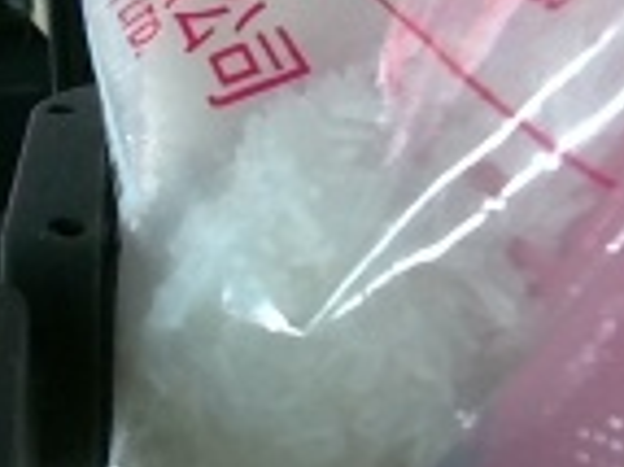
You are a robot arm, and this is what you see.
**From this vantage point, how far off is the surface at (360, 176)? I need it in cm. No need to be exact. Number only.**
8

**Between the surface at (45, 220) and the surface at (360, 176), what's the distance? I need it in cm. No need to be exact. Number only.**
3

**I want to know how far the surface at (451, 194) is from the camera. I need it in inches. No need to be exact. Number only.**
3

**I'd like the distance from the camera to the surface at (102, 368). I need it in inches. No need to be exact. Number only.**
3

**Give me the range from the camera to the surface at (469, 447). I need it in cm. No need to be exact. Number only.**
7

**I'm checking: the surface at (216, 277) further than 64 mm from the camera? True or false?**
true

